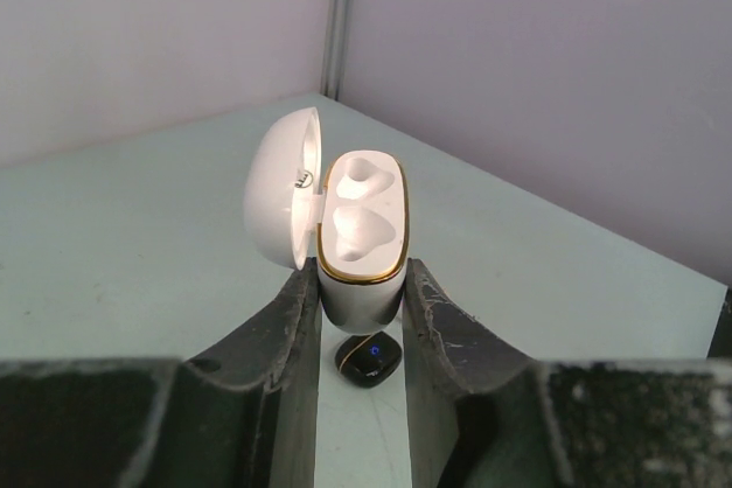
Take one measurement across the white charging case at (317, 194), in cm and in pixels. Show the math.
Actual span ≈ 5.0 cm
Opposite edges: (262, 140), (403, 280)
Span in the image = √((403 − 262)² + (280 − 140)²) = 199 px
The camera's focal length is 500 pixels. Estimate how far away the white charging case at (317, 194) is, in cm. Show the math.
Distance = focal length × actual span / span in the image = 500 × 5.0 / 199 = 12.6 cm
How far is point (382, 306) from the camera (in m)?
0.12
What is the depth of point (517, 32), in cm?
70.8
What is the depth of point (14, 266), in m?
0.45
